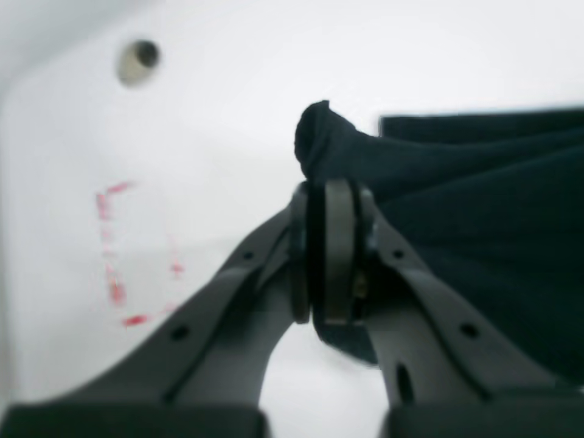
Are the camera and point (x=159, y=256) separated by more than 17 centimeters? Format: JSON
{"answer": true}
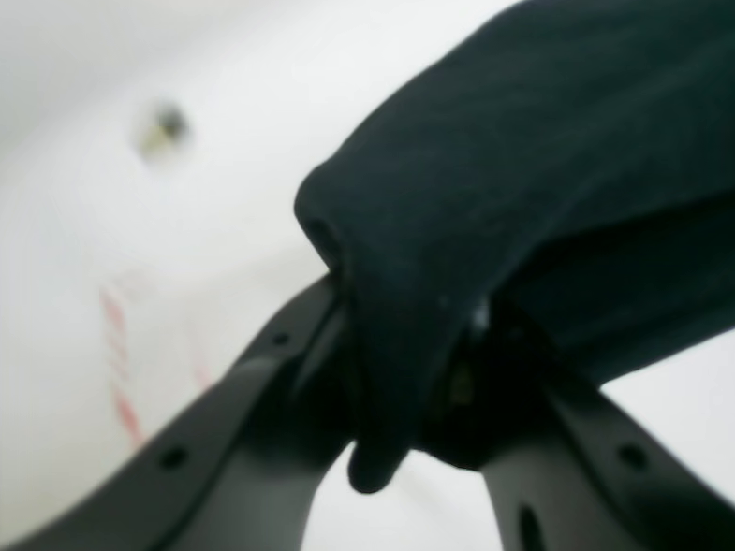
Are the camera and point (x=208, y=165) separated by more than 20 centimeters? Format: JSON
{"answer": true}
